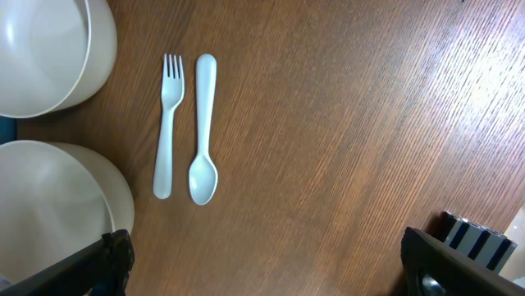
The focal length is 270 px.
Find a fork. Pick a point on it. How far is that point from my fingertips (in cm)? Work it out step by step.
Where the fingertips would meet: at (259, 245), depth ~ 9.5 cm
Fork: at (172, 93), depth ~ 28.9 cm
Ahead = object depth - fingertip depth = 28.9 - 9.5 = 19.4 cm
Right of the fingertips ~ -9.5 cm
Down from the fingertips ~ -9.3 cm
Straight-line distance = sqrt(ahead**2 + right**2 + down**2) = sqrt(19.4**2 + (-9.5)**2 + (-9.3)**2) = 23.5 cm
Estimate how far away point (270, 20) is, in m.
0.269
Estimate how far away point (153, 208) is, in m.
0.320
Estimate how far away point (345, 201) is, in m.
0.288
